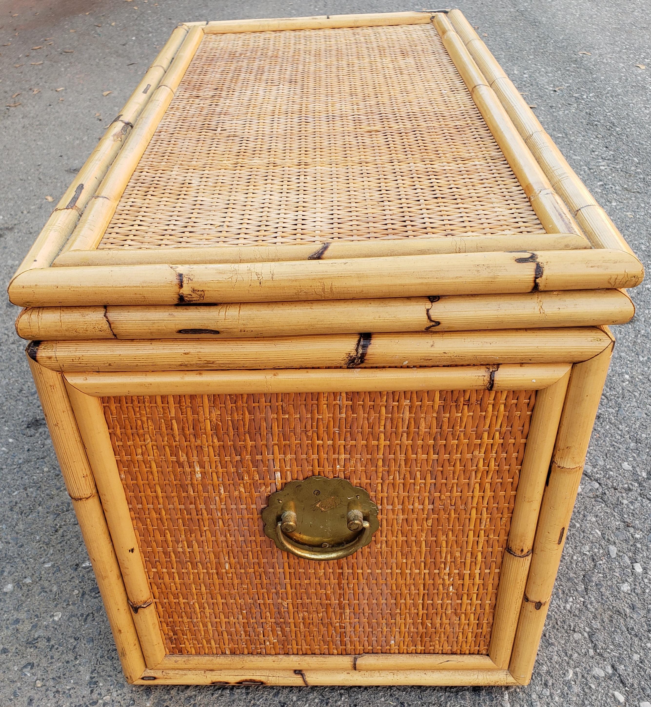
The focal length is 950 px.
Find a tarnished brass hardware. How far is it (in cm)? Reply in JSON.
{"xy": [320, 518], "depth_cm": 89.3}
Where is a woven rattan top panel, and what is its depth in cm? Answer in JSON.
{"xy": [318, 148], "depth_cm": 98.7}
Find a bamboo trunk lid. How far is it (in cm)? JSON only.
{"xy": [323, 176], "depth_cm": 93.5}
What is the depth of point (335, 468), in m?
0.87
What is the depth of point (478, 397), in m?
0.82
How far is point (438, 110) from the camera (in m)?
1.05
